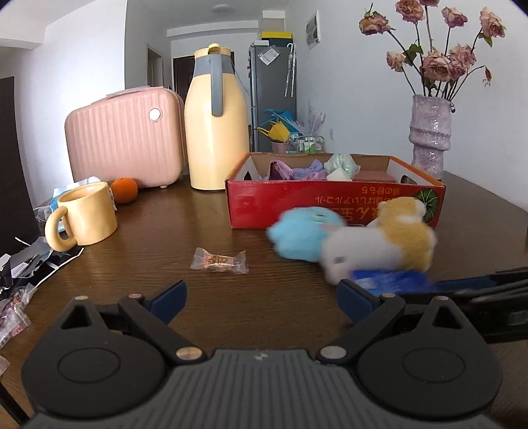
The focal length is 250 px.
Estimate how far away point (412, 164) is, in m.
0.622
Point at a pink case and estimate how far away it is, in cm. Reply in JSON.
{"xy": [124, 139], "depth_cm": 46.5}
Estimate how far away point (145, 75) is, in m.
2.615
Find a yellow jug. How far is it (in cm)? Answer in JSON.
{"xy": [216, 125], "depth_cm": 44.9}
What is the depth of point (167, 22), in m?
2.881
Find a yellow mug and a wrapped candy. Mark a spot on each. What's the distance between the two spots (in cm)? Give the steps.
Yellow mug: at (84, 214), depth: about 29.3 cm
Wrapped candy: at (219, 261), depth: about 27.0 cm
Offset in the image plane: about 21.9 cm
Depth offset = 29.3 - 27.0 = 2.3 cm
Total distance = sqrt(offset in the image plane^2 + depth offset^2) = sqrt(21.9^2 + 2.3^2) = 22.0 cm
